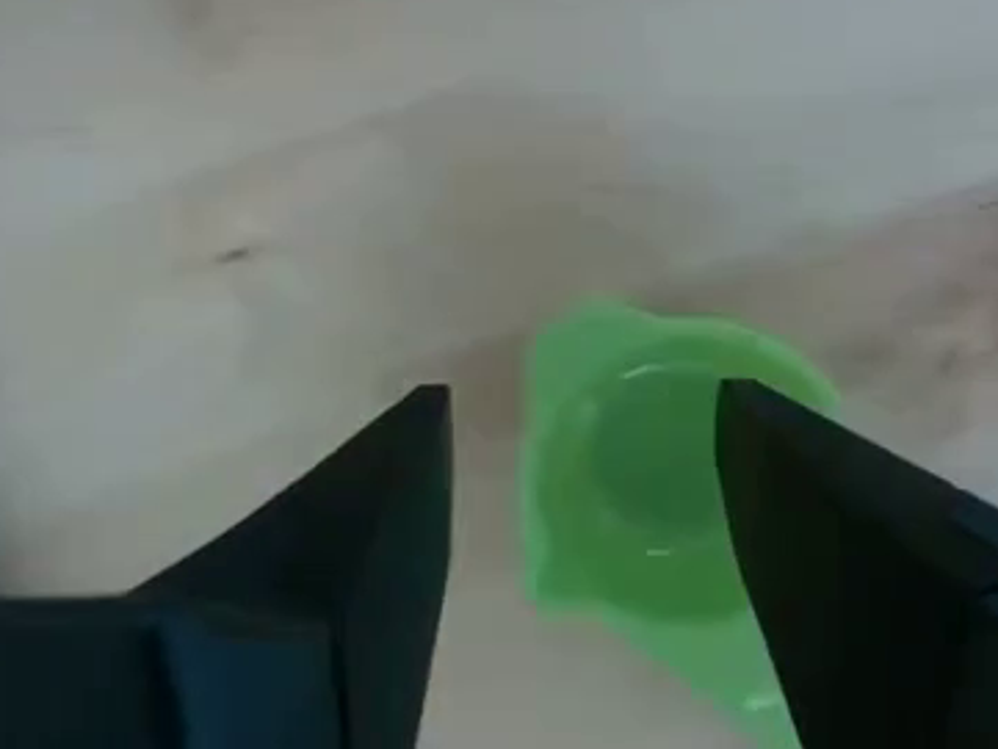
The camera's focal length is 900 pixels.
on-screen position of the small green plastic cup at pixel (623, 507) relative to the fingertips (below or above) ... below
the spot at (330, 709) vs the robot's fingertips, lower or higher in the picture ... lower
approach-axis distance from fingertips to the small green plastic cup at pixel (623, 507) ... 3.0 centimetres
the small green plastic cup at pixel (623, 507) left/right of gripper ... right
